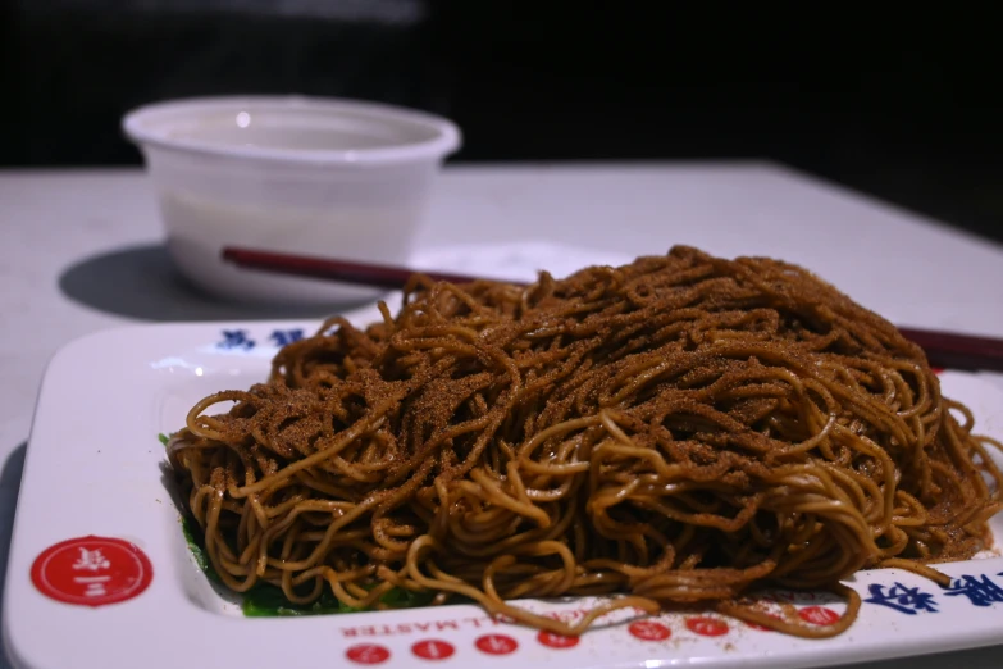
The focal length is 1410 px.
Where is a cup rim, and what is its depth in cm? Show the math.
Location: (319, 156)
Edges: (122, 121), (460, 139)
Size in the image = sqrt((460 - 122)**2 + (139 - 121)**2) = 338 px
True size ~ 12.6 cm
Distance = focal length * true size / size in the image = 1410 * 12.6 / 338 = 52.6 cm
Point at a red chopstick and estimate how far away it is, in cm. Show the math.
Location: (333, 269)
Edges: (223, 256), (474, 280)
Size in the image = sqrt((474 - 223)**2 + (280 - 256)**2) = 252 px
True size ~ 8.7 cm
Distance = focal length * true size / size in the image = 1410 * 8.7 / 252 = 48.7 cm
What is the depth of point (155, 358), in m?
0.415
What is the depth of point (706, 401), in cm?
37.3
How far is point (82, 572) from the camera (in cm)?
32.9
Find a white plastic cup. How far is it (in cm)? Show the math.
Location: (290, 186)
Edges: (154, 186), (431, 186)
Size in the image = 431 - 154 = 277 px
True size ~ 10.1 cm
Distance = focal length * true size / size in the image = 1410 * 10.1 / 277 = 51.4 cm
